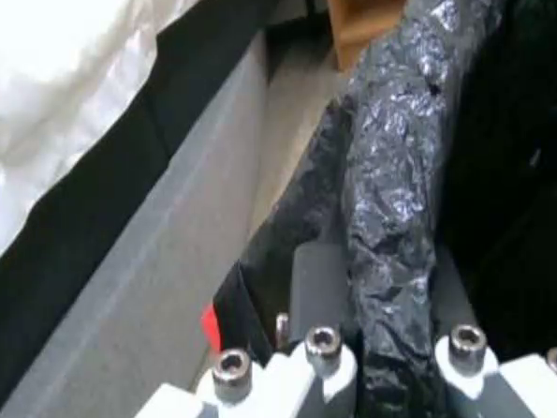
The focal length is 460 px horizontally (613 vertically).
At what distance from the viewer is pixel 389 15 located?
1198mm

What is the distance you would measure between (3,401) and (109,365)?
9.6 centimetres

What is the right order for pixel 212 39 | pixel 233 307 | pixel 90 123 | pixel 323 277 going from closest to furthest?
pixel 323 277 < pixel 233 307 < pixel 90 123 < pixel 212 39

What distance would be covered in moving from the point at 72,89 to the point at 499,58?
1.192 ft

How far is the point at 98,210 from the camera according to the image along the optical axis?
1.650 feet

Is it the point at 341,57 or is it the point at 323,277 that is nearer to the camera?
the point at 323,277

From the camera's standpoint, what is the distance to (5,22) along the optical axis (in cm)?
34.7

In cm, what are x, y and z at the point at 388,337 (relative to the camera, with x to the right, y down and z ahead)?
(2.2, 2.0, 9.0)

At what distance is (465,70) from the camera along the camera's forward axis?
121 mm

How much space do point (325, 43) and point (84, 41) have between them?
42.25 inches

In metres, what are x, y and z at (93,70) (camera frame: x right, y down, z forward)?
(-0.165, -0.092, 0.431)

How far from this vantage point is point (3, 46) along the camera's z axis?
0.347 meters

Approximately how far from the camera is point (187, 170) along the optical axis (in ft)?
2.088

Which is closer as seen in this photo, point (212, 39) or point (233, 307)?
point (233, 307)

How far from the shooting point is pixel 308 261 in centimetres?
11.6

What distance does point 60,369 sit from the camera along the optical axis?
0.418 m

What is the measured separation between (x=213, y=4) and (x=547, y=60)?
2.259 ft

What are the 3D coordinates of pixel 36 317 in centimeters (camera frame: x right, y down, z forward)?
(-21.3, 7.3, 42.2)

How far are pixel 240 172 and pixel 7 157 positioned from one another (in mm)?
438

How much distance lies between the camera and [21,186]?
1.261 feet

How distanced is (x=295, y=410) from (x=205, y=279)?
568mm

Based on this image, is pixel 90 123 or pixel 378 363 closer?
pixel 378 363

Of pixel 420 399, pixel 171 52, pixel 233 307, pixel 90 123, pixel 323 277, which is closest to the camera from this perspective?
pixel 420 399
